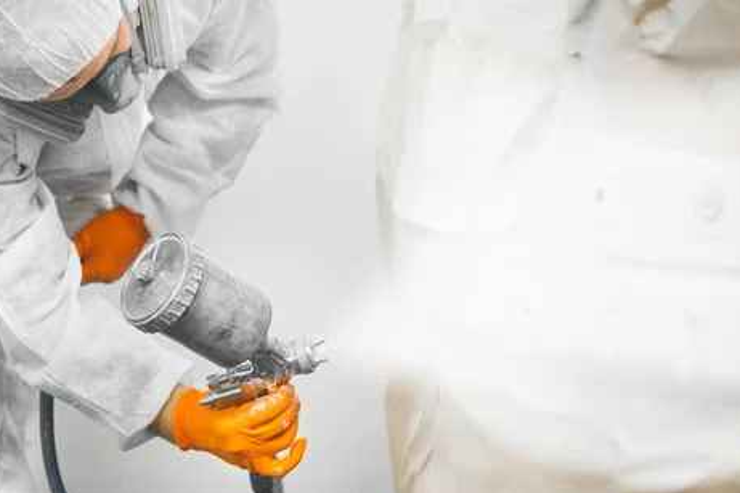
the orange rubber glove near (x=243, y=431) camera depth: 1.43 m.
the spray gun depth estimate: 1.32 m.
